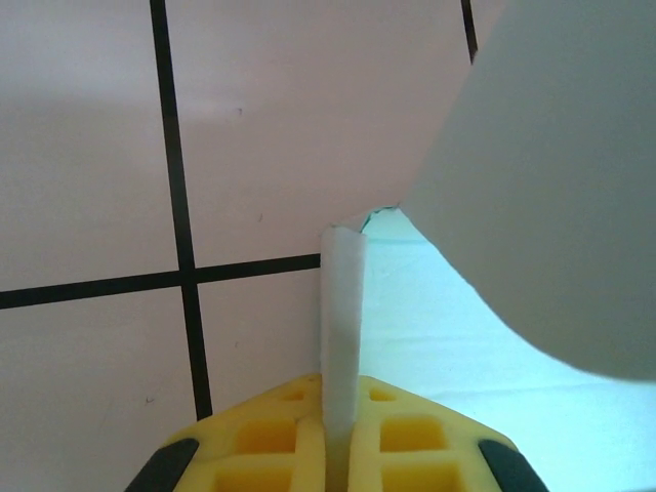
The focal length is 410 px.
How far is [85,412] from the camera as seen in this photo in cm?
9.5

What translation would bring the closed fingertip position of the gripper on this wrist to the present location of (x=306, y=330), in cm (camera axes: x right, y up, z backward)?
(-0.7, 1.1, -1.8)

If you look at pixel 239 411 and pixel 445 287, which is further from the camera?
pixel 445 287

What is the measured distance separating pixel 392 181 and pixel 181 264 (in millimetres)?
65

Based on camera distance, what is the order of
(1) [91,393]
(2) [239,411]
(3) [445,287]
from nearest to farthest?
(2) [239,411], (1) [91,393], (3) [445,287]

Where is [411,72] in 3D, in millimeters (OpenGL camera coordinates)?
(27, 56, -129)

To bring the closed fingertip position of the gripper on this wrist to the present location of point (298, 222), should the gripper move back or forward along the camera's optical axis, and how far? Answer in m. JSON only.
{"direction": "forward", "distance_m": 0.021}

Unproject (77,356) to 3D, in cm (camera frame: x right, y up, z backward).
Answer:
(-5.9, -2.6, -9.6)

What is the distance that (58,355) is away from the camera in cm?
9.5

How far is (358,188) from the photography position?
121 millimetres

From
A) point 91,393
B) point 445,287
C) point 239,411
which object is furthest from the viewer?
point 445,287

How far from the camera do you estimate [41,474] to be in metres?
0.092

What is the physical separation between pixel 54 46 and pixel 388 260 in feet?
0.338

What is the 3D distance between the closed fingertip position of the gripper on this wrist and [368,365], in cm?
2.3

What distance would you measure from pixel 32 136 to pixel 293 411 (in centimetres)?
9.0

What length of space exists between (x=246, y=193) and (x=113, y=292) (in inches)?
1.65

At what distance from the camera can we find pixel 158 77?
10.7cm

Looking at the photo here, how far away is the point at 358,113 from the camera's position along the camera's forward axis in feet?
0.403

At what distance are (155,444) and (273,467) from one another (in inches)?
2.17

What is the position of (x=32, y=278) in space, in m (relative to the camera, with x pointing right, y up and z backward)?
(-0.069, -0.007, -0.095)

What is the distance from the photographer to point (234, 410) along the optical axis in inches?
2.94

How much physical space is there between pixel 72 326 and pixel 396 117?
10.6 cm

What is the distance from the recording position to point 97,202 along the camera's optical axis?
3.94 inches

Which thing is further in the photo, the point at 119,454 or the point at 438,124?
the point at 438,124

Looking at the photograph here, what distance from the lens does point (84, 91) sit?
10.1 centimetres

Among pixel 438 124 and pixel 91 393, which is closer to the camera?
pixel 91 393

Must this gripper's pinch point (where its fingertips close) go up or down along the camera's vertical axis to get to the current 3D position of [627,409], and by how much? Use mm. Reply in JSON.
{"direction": "down", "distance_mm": 22}
